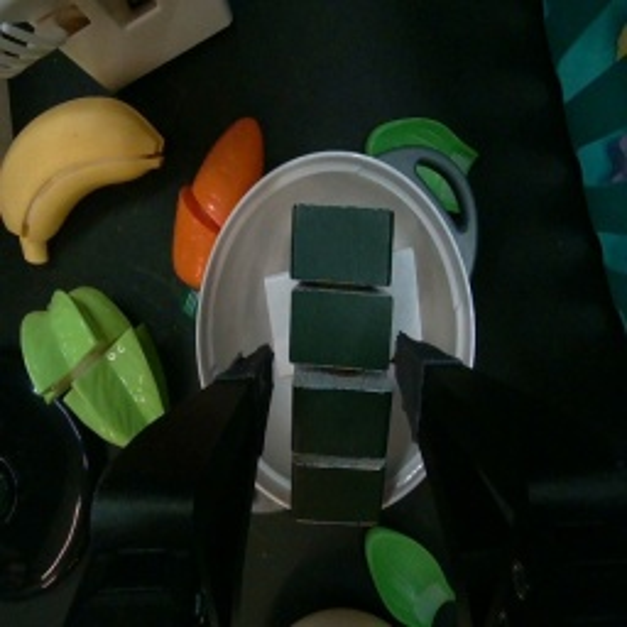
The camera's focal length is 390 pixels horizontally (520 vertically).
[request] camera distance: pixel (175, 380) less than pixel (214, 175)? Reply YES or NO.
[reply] NO.
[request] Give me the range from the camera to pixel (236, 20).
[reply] About 215 mm.
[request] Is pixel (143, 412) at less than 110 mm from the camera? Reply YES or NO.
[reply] NO.
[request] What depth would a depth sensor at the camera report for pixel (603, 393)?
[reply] About 204 mm.
